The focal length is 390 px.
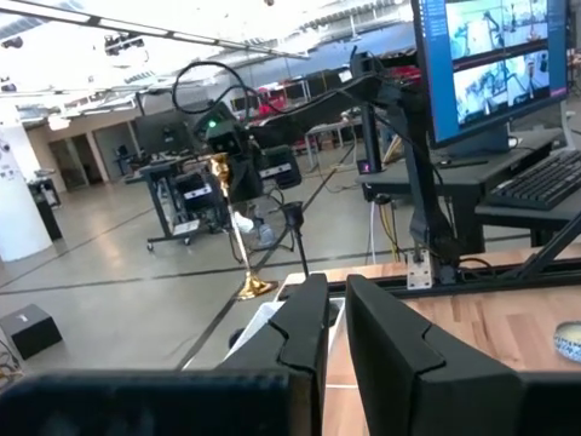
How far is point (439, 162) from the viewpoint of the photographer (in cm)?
102.5

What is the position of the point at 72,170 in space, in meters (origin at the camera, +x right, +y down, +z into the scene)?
(-2.962, -0.646, 5.362)

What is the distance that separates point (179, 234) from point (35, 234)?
1857mm

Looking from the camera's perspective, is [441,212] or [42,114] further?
[42,114]

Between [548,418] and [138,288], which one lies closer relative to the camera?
[548,418]

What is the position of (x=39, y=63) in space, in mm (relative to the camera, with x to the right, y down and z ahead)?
(-2755, -1691, 4340)

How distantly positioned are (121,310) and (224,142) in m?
2.51

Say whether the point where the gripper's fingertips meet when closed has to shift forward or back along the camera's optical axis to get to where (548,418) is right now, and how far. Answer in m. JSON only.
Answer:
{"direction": "back", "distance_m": 0.074}

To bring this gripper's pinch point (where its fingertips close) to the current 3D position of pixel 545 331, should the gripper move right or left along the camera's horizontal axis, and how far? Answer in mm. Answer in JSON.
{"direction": "right", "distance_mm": 363}

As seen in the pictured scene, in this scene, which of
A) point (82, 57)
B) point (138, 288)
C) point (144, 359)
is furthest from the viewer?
point (82, 57)

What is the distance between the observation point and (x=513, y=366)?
0.52 metres

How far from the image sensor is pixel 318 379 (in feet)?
0.22

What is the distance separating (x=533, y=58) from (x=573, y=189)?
38.4 cm

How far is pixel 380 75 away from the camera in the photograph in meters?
0.65

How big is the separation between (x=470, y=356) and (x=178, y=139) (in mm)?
3162

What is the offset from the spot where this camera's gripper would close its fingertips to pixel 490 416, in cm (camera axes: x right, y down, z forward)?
(0.8, 0.1, -6.9)

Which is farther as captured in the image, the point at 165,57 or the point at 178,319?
the point at 165,57

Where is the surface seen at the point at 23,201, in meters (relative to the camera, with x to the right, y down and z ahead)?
(-2.861, -0.173, 4.239)

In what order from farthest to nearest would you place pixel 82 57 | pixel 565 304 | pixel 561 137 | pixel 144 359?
1. pixel 82 57
2. pixel 144 359
3. pixel 561 137
4. pixel 565 304

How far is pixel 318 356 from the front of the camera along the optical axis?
65 mm

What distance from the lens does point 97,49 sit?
4.44 metres

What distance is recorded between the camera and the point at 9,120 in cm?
447.2

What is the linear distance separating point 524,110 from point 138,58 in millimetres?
4589

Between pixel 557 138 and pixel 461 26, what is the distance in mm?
439

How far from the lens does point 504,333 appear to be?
0.58m

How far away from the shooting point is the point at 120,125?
520.0 cm

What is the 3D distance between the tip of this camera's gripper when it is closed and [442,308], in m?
0.63
